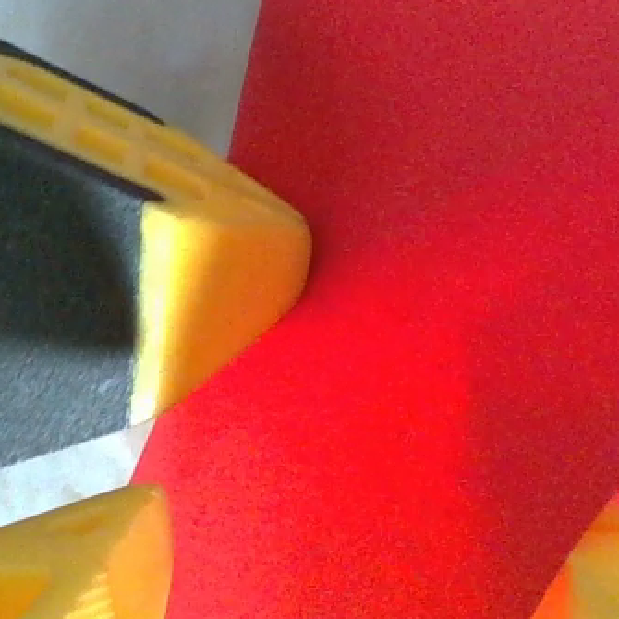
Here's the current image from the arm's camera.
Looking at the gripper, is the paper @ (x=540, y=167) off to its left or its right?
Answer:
right
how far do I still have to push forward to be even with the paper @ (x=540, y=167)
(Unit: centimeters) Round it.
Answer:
3
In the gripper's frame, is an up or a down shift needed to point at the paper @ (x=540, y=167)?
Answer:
up
